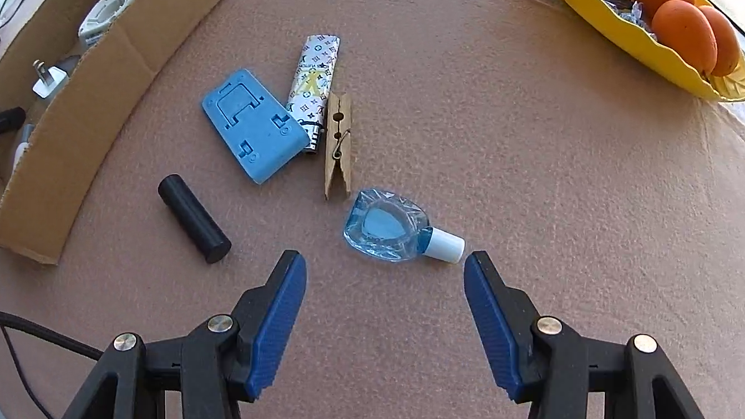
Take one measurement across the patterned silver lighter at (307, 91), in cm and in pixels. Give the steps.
True size ≈ 2.3 cm
Edge pixels: (290, 88), (329, 95)
Size in pixels = √((329 − 290)² + (95 − 88)²) = 40 px
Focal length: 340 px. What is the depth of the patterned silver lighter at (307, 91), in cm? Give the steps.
Distance from the camera = focal length × true size / size in pixels = 340 × 2.3 / 40 = 19.5 cm
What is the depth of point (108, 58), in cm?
14.5
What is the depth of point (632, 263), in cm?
16.3
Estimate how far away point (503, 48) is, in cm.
22.1
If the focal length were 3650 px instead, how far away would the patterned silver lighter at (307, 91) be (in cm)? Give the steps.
Distance from the camera = focal length × true size / size in pixels = 3650 × 2.3 / 40 = 209.9 cm
